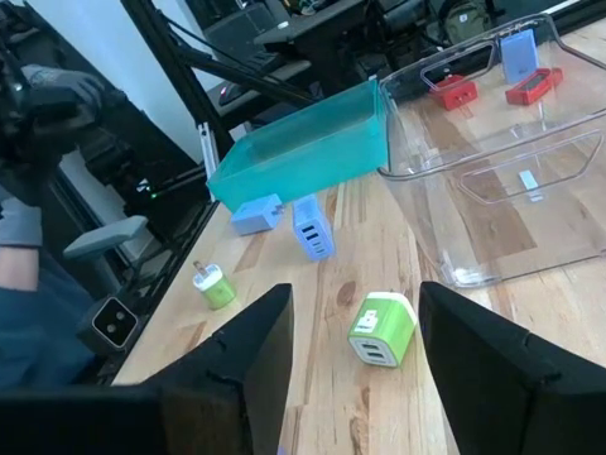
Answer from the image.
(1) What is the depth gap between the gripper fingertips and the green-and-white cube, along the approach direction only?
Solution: 0.12 m
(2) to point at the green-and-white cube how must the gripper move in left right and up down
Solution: right 0.02 m, down 0.10 m
